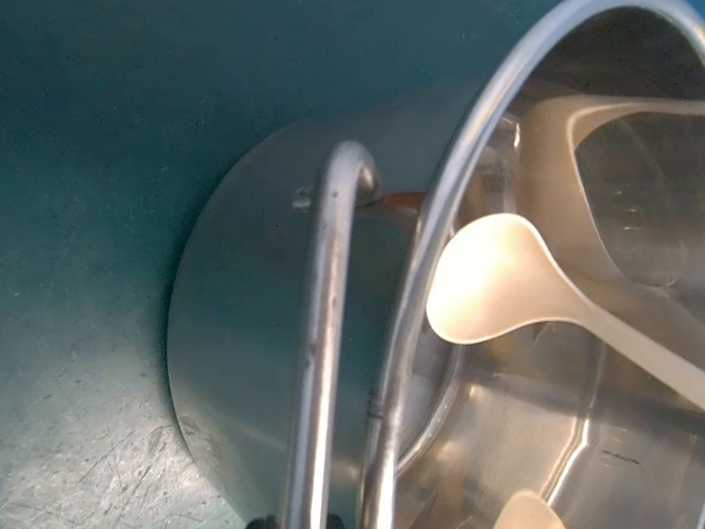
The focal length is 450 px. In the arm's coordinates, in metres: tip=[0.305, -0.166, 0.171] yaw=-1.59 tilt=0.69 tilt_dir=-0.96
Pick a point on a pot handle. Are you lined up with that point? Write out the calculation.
Pot handle: at (322, 305)
Going straight down, the gripper lands at: (130, 331)
Gap right in the image ~ -0.002 m
Gap up in the image ~ 0.040 m
Image right, in the arm's axes = (cos(yaw), sin(yaw)) = (cos(-1.59), sin(-1.59)) = (-0.019, -1.000)
Image up, in the arm's axes = (-sin(yaw), cos(yaw)) = (1.000, -0.019)
Move = gap right * image right + gap up * image up = -0.002 * (-0.019, -1.000) + 0.040 * (1.000, -0.019) = (0.040, 0.001) m
New position = tip + move = (0.305, -0.166) + (0.040, 0.001) = (0.345, -0.165) m
Length of the move = sqrt(0.040**2 + 0.001**2) = 0.040 m
Lined up (within 0.02 m)? 0.040 >= 0.02, so no
